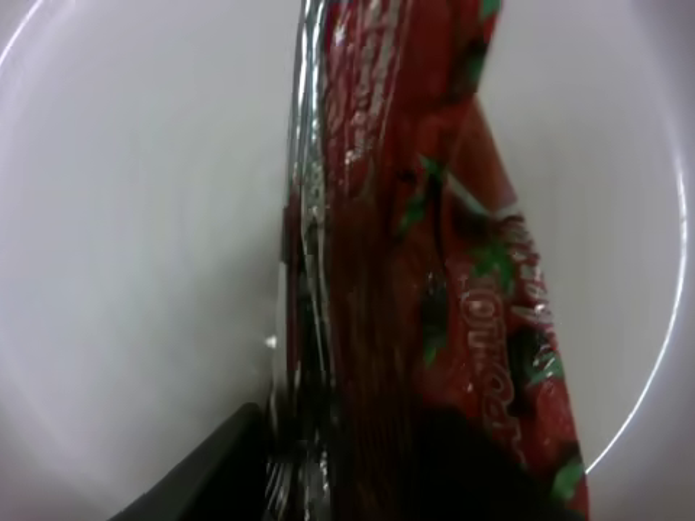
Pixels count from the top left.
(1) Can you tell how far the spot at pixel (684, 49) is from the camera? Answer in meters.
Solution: 0.088m.
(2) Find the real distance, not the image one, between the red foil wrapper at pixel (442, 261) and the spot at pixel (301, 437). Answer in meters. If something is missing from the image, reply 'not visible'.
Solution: 0.042m.
